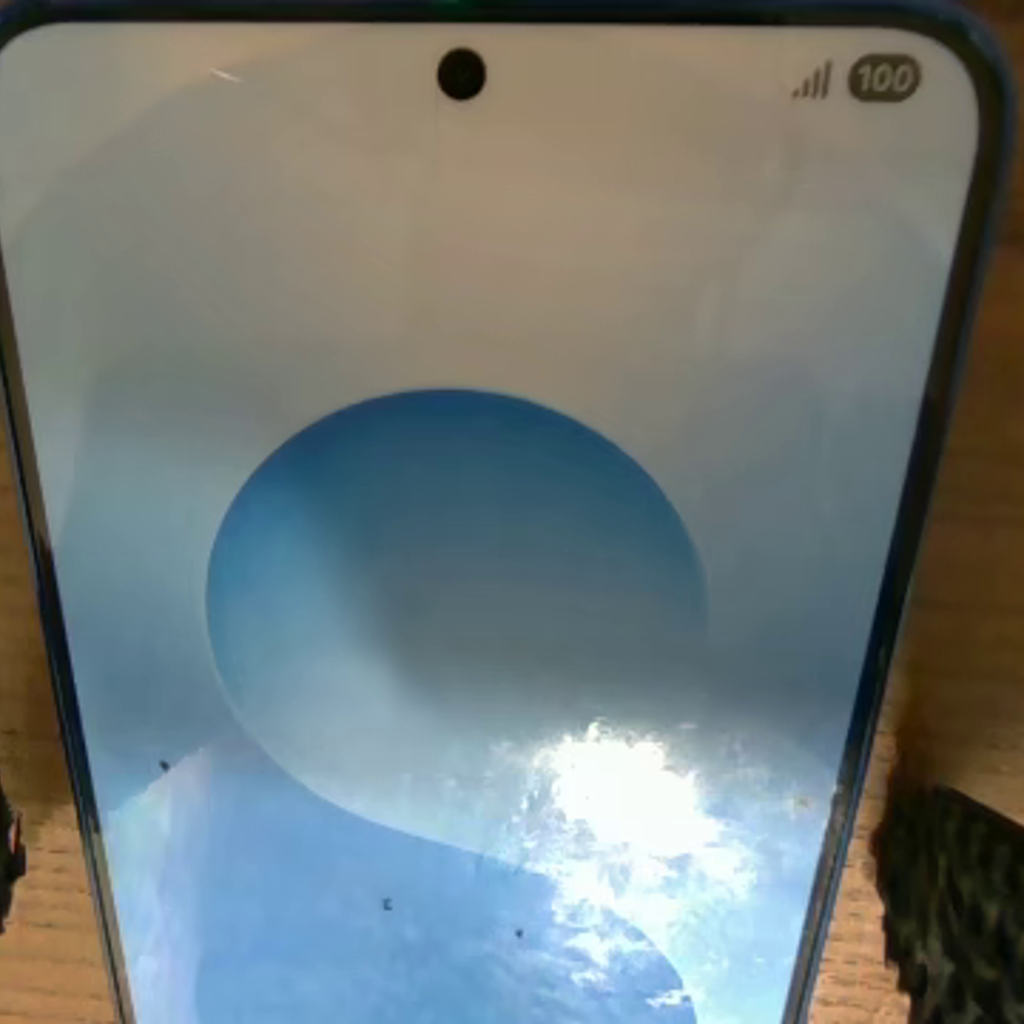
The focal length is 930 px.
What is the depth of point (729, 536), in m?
0.08
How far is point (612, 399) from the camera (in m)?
0.07
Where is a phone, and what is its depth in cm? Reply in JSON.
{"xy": [479, 283], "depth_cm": 6.9}
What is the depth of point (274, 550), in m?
0.08
